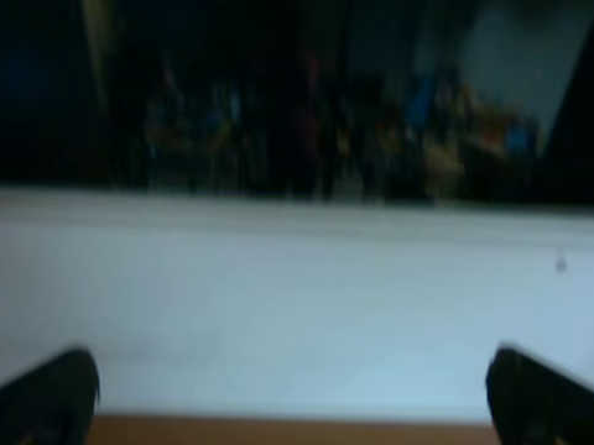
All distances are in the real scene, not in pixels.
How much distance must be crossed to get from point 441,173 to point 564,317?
12.07 inches

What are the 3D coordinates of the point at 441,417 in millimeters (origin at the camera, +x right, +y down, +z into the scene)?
(263, 356, 728)

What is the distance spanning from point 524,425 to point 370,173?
587 mm

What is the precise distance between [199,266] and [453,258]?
381 mm

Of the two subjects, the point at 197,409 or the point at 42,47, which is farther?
the point at 197,409

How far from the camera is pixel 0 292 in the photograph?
1.999 feet

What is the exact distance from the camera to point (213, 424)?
27.20 inches

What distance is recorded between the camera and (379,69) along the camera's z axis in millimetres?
596

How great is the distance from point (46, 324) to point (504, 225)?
724 millimetres

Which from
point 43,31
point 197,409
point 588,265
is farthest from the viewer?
point 197,409

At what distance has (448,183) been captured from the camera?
0.66 m

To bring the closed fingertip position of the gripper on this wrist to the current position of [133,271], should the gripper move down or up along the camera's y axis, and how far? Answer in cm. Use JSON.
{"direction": "down", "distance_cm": 3.9}

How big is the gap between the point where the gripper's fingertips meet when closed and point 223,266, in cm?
51.7

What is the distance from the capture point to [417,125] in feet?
2.06

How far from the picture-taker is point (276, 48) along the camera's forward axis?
0.58m

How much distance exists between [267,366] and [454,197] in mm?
424

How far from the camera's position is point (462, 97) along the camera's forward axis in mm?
613

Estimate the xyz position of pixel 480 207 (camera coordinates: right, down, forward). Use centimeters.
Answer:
(30.8, -2.6, 67.0)

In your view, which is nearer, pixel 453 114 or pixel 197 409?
pixel 453 114

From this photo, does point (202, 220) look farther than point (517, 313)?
No

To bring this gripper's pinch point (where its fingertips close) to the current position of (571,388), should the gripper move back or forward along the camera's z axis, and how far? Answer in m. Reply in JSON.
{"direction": "back", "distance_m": 0.025}

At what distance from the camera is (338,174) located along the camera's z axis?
65.2 cm

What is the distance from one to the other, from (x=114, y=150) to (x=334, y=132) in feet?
1.13

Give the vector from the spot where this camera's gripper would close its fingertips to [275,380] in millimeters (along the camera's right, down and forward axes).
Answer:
(-36, 238, 596)

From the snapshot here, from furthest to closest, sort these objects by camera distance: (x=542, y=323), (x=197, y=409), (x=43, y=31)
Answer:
1. (x=197, y=409)
2. (x=542, y=323)
3. (x=43, y=31)

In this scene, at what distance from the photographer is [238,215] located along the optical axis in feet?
1.88

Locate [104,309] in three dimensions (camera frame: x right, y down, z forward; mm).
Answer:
(-302, 137, 627)
